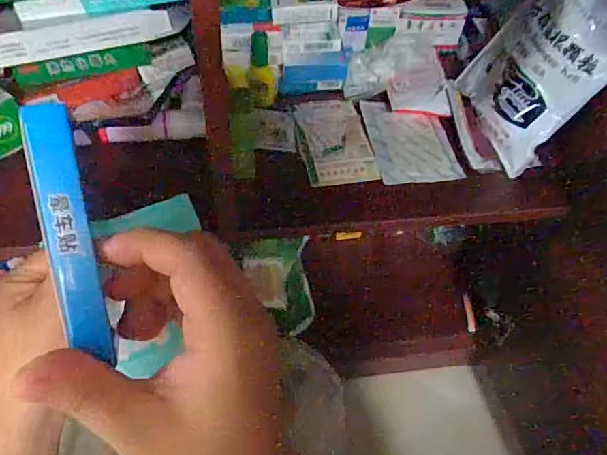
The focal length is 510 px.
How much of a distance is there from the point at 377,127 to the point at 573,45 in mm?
229

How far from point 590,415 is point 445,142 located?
378 millimetres

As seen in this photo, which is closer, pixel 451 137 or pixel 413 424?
pixel 451 137

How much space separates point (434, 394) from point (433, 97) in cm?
60.2

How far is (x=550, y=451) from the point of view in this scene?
71.0 centimetres

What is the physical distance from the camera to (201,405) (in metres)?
0.187

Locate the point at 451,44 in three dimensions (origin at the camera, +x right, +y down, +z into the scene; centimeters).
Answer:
(21.9, -27.0, 75.3)

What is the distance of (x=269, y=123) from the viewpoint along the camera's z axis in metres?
0.625

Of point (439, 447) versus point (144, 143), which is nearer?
point (144, 143)

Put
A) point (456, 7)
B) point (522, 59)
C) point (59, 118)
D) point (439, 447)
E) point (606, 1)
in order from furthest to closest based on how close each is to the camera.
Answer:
point (439, 447), point (456, 7), point (522, 59), point (606, 1), point (59, 118)

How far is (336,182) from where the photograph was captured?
1.907 feet

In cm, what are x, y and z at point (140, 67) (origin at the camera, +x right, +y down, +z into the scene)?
(-19.4, -19.1, 60.7)

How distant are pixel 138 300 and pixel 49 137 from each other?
0.075m

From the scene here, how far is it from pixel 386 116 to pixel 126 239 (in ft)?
1.694

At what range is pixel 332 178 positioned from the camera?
23.01 inches

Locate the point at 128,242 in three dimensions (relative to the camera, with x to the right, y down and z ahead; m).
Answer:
(-0.065, 0.005, 0.191)

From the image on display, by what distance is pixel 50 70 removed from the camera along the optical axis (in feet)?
1.881

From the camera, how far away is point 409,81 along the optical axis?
0.661 meters

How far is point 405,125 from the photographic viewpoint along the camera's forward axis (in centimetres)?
64.8

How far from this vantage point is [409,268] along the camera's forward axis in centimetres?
77.2

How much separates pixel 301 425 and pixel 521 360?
32.7 cm

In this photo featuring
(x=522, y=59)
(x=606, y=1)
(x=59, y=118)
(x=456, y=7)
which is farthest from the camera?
(x=456, y=7)

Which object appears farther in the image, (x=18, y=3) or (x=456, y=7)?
(x=456, y=7)
